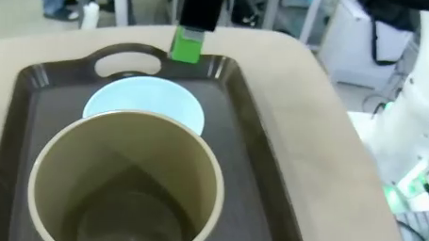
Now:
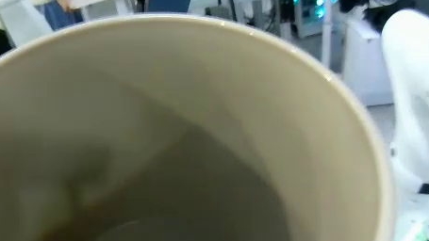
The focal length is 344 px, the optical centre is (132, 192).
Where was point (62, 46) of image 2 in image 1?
moved
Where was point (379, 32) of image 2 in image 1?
[369, 14]
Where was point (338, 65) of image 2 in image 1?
[317, 39]
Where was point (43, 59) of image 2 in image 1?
moved
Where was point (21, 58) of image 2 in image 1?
moved
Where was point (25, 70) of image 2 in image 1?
moved
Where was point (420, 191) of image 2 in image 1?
out of view
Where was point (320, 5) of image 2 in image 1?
out of view
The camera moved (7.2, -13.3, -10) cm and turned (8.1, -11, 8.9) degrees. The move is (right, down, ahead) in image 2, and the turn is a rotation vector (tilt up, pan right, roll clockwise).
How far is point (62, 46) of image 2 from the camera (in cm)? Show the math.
In image 1: it moved, so can't triangulate
Estimated depth ≈ 9.0 cm
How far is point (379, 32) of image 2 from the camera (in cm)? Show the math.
In image 1: (369, 14)
Lens distortion: too large to triangulate
Estimated depth ≈ 135.7 cm
